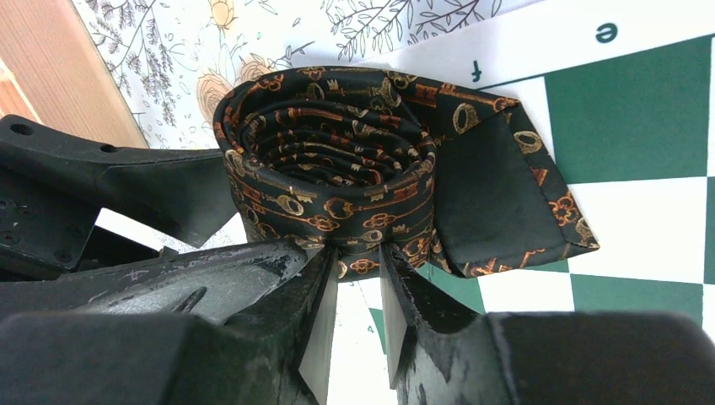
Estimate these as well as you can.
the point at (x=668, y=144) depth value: 101 mm
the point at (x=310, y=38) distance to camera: 152 mm
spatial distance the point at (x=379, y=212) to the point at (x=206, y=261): 59 mm
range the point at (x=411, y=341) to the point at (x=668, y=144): 96 mm
